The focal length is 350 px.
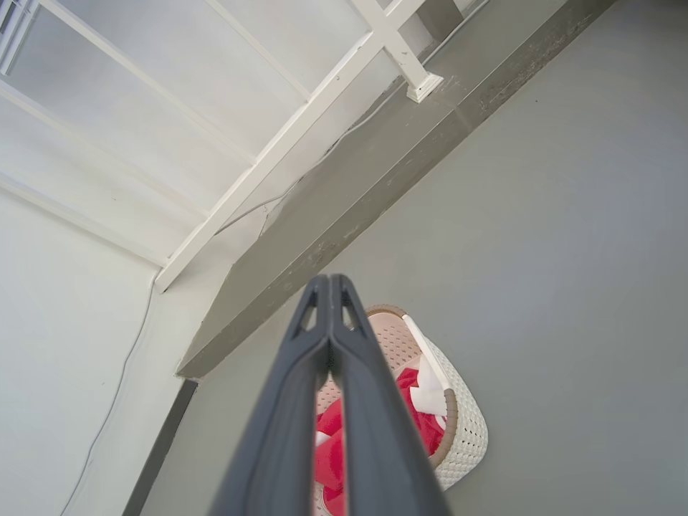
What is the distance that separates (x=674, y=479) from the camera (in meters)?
0.341

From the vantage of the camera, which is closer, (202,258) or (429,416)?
(429,416)

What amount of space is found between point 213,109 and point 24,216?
1.785 feet

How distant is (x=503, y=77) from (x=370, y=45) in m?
0.286

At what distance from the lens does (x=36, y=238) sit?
2.515ft

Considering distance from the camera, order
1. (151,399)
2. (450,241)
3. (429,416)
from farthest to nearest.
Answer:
1. (151,399)
2. (450,241)
3. (429,416)

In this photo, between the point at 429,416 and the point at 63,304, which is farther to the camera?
the point at 63,304

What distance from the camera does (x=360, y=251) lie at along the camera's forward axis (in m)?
0.832

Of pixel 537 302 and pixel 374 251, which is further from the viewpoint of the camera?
pixel 374 251

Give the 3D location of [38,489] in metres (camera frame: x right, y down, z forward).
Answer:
(-0.717, 0.548, 0.746)

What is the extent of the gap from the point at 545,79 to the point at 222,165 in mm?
861

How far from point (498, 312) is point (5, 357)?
1.015 m

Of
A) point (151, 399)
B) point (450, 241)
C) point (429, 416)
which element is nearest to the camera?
point (429, 416)

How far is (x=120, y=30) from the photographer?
2.642 feet

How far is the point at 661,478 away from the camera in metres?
0.348

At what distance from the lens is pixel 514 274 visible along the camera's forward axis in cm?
55.6

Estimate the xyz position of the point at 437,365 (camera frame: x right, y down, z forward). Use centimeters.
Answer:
(10.4, 12.0, 40.4)

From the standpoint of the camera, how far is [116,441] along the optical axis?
87.4cm

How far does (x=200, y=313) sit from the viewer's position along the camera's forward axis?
3.460 feet

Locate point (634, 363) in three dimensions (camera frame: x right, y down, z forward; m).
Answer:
(0.324, 0.118, 0.408)

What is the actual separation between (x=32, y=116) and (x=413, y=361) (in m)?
0.970

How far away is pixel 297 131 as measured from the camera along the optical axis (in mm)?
814

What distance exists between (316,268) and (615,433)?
2.090ft
